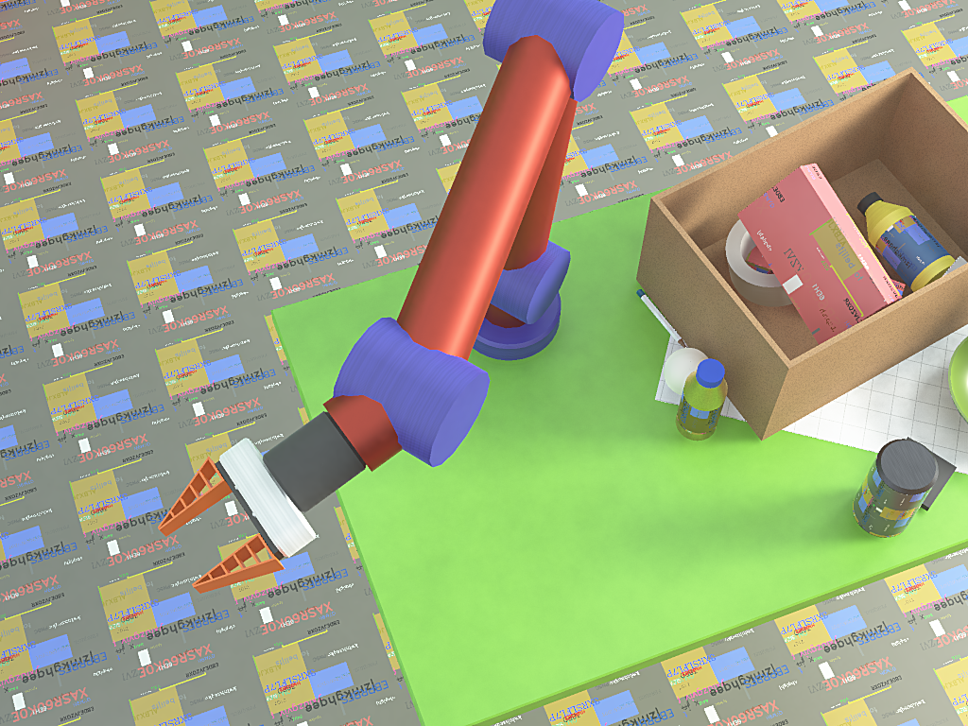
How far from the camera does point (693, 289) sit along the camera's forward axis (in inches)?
68.54

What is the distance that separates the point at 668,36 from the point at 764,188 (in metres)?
1.260

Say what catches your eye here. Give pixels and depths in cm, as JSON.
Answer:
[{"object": "can", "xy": [894, 488], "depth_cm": 160.7}]

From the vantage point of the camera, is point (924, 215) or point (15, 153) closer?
point (924, 215)

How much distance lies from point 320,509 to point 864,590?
0.893 metres

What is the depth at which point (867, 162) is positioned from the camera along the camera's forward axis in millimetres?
1961

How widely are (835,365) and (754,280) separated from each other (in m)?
0.147

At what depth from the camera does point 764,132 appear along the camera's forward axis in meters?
2.918

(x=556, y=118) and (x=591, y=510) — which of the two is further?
(x=591, y=510)

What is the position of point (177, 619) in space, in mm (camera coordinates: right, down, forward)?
(-486, 407, 2414)

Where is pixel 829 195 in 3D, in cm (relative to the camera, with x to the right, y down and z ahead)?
(38.6, -18.7, 170.2)

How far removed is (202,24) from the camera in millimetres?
3036

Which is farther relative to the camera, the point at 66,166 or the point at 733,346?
the point at 66,166

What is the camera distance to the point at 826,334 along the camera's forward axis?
1711mm

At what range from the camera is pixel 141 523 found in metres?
2.496

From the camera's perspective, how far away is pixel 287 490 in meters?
1.303

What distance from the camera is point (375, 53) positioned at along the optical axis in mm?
3004

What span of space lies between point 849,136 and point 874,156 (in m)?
0.105
